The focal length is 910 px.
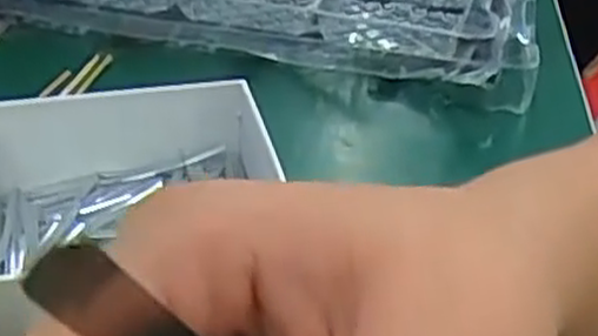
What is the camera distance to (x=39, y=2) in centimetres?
45.1

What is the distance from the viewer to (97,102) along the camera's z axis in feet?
1.14

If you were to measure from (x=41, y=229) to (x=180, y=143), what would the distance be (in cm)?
6.4

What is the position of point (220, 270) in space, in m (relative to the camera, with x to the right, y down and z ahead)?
(-0.013, 0.016, 0.147)

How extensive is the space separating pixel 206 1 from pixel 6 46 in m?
0.11

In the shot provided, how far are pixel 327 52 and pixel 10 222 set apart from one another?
16.9cm

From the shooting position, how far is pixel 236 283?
0.15 meters

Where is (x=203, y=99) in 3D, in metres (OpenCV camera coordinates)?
(-0.038, -0.027, 0.359)

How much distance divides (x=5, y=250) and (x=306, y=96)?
0.598 feet

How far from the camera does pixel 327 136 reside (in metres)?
0.45

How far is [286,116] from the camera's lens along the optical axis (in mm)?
442

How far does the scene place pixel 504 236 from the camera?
176 mm

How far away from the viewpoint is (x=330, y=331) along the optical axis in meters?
0.15

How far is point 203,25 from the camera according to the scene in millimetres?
435

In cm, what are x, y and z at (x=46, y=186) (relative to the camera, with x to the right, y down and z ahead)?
(-10.0, 0.7, 36.2)

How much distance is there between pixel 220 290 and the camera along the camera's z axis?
147 millimetres
